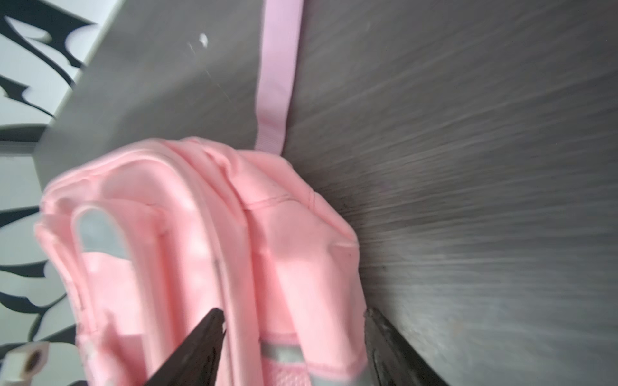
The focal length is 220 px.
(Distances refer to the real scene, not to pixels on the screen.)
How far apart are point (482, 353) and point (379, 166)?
103 millimetres

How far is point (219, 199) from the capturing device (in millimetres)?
119

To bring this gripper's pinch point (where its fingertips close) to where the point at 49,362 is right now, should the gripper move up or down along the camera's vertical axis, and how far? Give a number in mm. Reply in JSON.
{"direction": "down", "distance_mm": 360}

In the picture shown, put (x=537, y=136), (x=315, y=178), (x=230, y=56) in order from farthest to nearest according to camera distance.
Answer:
1. (x=230, y=56)
2. (x=315, y=178)
3. (x=537, y=136)

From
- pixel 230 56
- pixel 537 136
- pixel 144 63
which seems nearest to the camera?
pixel 537 136

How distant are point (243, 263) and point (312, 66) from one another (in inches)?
4.66

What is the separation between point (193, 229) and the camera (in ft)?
0.383

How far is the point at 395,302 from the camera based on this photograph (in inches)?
5.06

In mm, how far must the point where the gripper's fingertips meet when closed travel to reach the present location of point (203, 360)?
38

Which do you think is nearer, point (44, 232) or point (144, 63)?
point (44, 232)

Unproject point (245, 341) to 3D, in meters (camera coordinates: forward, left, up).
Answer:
(0.116, 0.028, -0.074)

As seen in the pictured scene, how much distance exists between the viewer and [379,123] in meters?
0.119

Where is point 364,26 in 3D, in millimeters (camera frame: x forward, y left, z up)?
(116, -36, 84)

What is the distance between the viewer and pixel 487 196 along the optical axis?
9.9 centimetres

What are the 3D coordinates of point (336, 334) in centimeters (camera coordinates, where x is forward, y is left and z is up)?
(10.2, -1.9, -6.2)

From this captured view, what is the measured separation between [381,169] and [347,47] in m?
0.068

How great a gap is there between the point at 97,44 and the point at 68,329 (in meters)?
0.709

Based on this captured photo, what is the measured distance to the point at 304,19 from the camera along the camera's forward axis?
133mm

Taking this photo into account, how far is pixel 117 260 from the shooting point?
0.129m

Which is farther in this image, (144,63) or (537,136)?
(144,63)

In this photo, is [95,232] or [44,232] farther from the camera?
[44,232]

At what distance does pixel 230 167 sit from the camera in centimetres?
12.2

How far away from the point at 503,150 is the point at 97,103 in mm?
479

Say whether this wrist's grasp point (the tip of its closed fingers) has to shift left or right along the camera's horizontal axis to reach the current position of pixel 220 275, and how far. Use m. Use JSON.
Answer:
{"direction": "left", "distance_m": 0.039}

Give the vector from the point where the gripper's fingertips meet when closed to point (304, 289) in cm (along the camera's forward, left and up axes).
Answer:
(1.1, -0.5, 0.7)

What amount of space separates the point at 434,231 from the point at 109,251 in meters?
0.186

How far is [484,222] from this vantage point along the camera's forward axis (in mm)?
101
